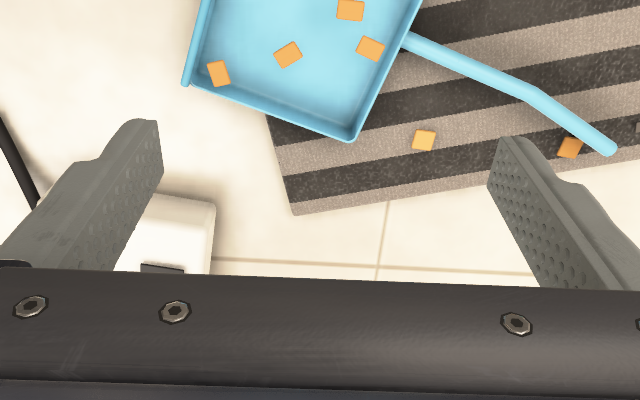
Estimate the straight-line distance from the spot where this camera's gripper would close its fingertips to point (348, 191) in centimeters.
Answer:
38.9

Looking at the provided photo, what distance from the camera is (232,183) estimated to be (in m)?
0.557

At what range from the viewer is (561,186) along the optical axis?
0.131 meters

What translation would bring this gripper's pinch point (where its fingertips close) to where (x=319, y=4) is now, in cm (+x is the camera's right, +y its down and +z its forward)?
(-0.3, -16.3, 27.9)

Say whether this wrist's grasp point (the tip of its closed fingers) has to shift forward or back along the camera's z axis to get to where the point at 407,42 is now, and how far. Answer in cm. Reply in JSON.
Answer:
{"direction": "forward", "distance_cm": 27.2}

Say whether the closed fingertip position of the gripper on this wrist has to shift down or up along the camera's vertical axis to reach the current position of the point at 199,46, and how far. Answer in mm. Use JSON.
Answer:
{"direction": "up", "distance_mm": 120}

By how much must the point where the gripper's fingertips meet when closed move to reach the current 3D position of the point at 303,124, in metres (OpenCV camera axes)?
(-0.019, -0.058, 0.309)

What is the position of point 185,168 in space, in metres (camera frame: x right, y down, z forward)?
(-0.152, -0.035, 0.547)

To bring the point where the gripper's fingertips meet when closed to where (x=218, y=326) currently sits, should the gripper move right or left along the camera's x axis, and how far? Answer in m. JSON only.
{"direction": "left", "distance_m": 0.017}

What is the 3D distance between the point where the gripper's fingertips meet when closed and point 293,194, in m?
0.392

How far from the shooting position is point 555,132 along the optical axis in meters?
0.513

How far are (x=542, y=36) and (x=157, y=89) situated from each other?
1.252 ft

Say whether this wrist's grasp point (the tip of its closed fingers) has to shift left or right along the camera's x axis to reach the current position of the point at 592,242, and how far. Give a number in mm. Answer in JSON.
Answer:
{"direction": "right", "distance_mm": 60}

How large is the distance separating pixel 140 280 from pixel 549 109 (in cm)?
46.6

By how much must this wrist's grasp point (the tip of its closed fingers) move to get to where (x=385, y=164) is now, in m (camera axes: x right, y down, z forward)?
(0.069, -0.024, 0.370)

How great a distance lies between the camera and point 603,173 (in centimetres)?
55.0

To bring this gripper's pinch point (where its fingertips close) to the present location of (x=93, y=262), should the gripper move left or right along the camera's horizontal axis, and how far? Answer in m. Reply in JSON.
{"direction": "left", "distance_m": 0.055}

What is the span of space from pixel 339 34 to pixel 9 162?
379 millimetres

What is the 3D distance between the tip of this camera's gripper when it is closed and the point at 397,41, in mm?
310

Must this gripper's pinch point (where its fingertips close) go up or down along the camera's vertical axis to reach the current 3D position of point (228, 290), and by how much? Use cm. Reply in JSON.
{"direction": "down", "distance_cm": 2.9}
